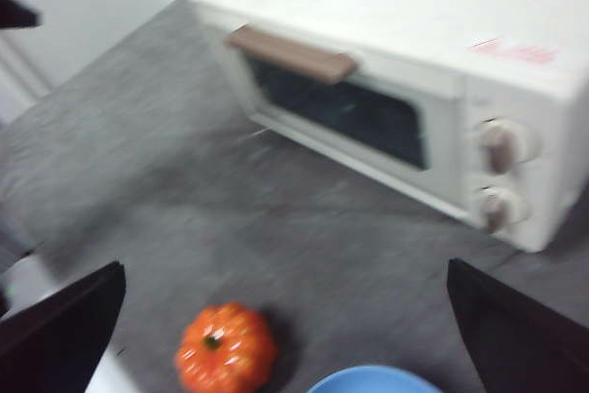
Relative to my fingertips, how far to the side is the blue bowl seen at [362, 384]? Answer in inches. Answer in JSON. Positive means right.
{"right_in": 2.2}
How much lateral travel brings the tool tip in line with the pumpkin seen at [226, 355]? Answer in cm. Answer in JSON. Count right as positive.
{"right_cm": -4.9}
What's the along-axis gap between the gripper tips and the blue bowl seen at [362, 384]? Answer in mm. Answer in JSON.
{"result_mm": 143}
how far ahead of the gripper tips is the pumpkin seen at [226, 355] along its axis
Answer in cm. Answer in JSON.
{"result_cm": 17.9}
